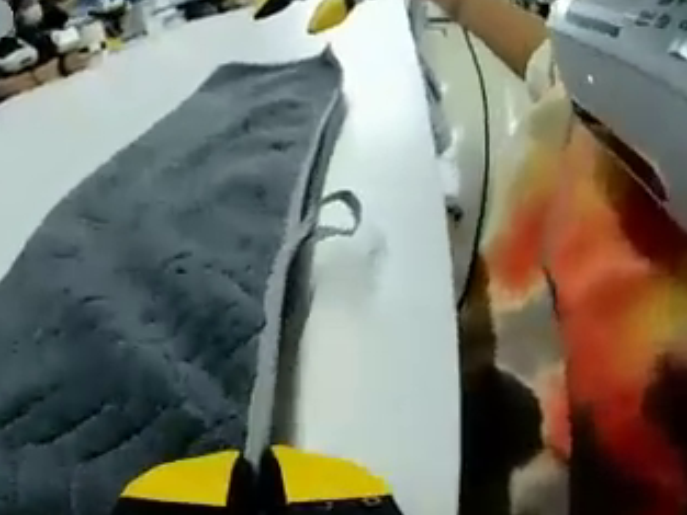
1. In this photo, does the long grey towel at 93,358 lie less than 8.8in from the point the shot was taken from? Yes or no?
yes
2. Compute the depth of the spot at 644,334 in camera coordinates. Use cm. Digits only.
14.4
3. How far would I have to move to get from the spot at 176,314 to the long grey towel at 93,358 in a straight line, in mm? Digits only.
37
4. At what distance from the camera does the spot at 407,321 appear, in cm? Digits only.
17.9
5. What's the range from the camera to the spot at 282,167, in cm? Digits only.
26.6
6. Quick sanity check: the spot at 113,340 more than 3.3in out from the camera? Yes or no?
yes
